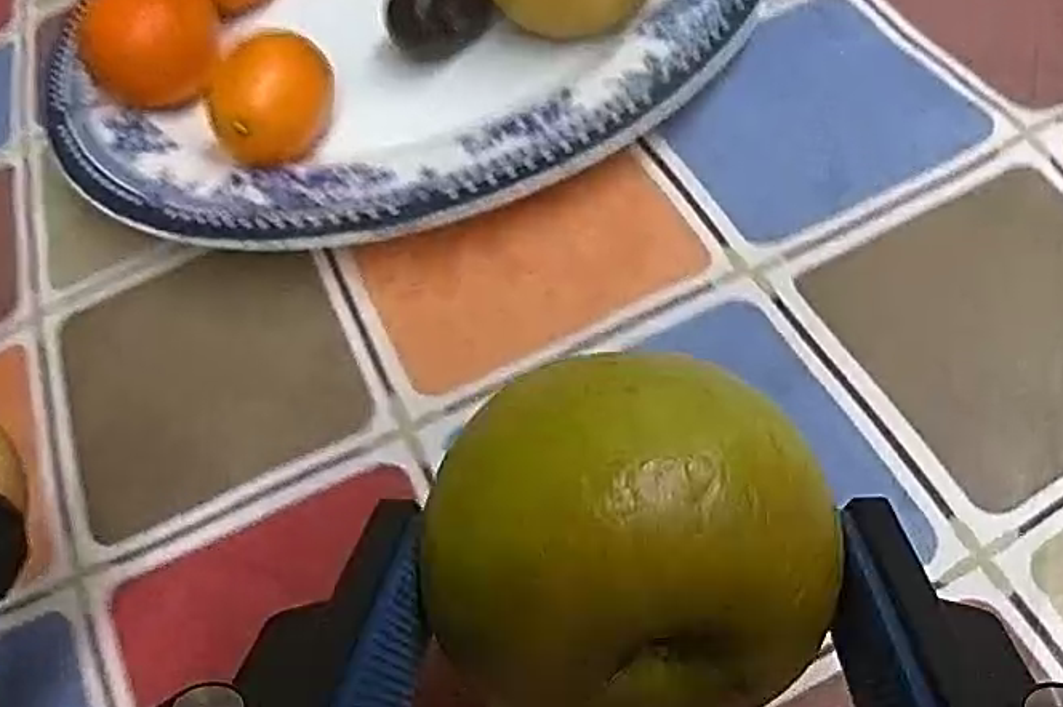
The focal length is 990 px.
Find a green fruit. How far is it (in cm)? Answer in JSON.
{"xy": [629, 530], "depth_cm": 9.0}
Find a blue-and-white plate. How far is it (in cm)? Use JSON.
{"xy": [425, 147], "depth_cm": 22.1}
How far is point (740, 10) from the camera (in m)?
0.23
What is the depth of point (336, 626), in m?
0.09
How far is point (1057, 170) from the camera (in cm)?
20.9
